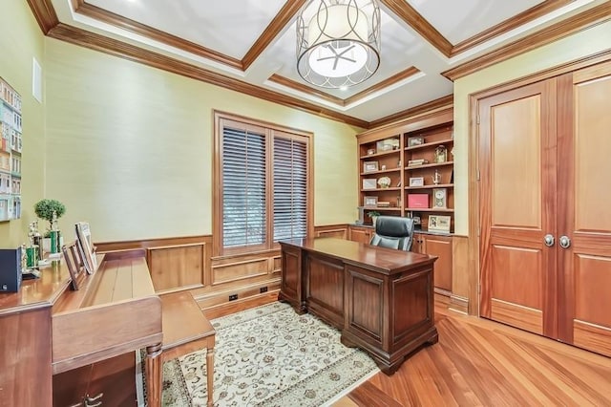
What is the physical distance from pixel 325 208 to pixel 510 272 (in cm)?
259

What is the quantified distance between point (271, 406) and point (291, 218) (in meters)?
2.61

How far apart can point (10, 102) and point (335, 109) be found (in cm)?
371

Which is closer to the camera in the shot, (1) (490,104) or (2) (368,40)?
(2) (368,40)

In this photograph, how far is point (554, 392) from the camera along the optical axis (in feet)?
5.79

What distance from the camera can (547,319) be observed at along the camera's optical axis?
2465 mm

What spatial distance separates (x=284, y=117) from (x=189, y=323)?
121 inches

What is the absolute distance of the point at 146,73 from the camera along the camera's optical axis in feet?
9.16

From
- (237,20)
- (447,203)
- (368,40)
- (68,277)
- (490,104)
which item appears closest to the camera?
(68,277)

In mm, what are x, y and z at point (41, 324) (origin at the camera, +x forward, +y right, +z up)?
(1001, -1013, -463)

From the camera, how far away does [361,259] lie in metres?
2.30

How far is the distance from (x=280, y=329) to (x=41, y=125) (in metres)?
2.79

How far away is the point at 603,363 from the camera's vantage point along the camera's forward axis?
2.07 meters

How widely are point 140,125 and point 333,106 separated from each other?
279 centimetres

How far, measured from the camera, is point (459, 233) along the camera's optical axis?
3.10 meters

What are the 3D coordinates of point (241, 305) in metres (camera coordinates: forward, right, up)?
(3.28, -0.81, -1.28)

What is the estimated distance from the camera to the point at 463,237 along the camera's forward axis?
10.0 feet

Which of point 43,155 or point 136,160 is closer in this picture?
point 43,155

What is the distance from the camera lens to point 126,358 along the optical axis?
1961 mm

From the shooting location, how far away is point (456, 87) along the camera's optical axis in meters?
3.12

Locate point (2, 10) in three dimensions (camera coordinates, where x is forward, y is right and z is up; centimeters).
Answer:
(153, -178, 113)

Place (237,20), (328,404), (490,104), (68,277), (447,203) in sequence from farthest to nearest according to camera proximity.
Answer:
(447,203), (490,104), (237,20), (328,404), (68,277)
